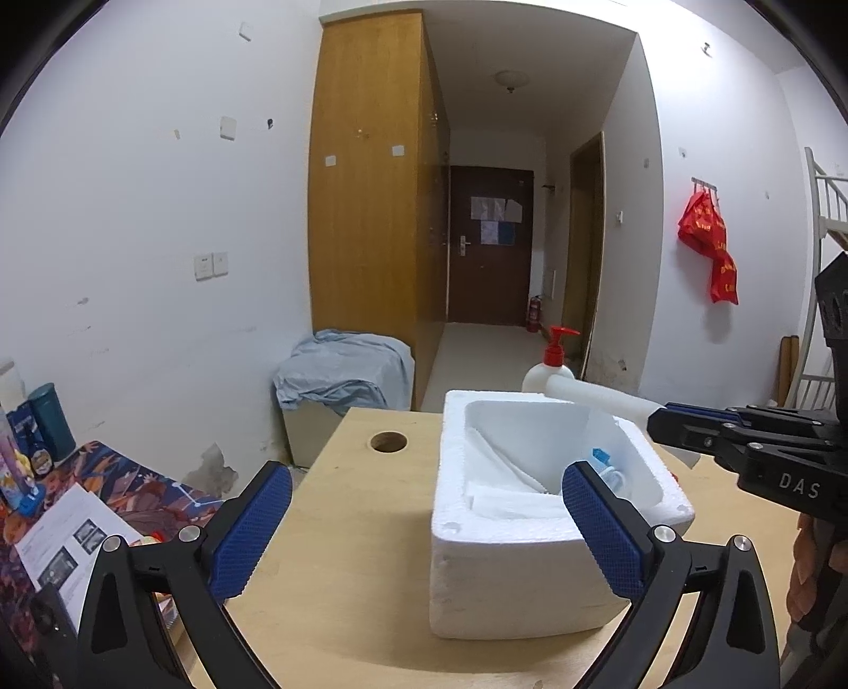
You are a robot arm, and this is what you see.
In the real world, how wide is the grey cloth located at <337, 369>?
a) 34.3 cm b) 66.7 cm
b) 66.7 cm
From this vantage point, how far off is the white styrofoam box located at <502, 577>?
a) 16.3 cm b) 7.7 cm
a) 16.3 cm
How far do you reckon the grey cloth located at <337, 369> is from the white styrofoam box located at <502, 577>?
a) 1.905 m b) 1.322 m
b) 1.322 m
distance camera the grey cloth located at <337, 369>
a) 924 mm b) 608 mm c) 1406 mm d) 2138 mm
c) 1406 mm
